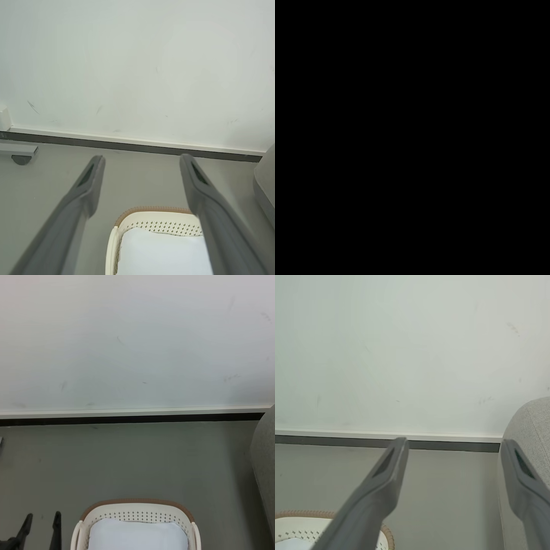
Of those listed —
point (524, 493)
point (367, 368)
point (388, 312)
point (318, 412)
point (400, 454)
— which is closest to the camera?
point (524, 493)

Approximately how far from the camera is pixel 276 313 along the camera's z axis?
76.9 cm

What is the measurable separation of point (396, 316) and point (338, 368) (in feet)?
0.83

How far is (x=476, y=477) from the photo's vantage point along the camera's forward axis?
2.376 feet

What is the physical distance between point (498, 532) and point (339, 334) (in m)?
0.70

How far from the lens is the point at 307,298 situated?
727mm

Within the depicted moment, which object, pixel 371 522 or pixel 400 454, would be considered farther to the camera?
pixel 400 454

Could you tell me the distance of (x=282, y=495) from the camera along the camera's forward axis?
29.93 inches

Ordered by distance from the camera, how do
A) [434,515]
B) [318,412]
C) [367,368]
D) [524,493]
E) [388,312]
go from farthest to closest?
[318,412] > [367,368] > [388,312] > [434,515] > [524,493]

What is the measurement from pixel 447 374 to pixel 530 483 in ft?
2.21

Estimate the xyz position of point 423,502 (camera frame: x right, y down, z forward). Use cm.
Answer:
(3.0, 25.7, 66.6)

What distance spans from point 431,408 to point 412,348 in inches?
7.92

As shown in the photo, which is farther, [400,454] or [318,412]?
[318,412]

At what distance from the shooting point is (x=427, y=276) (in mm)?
624

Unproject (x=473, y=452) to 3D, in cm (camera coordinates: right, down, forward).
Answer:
(22.0, 14.5, 83.5)

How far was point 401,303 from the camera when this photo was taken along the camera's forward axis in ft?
2.20

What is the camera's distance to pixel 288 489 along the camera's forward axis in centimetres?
78.3

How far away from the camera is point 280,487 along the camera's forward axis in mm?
792

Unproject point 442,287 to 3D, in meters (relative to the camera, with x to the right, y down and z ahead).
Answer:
(0.078, -0.322, 0.626)

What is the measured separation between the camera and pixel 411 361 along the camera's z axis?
2.422ft

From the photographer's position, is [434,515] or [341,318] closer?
[434,515]

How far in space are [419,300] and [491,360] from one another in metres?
0.25

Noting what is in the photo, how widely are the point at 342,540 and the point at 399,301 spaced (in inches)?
27.12
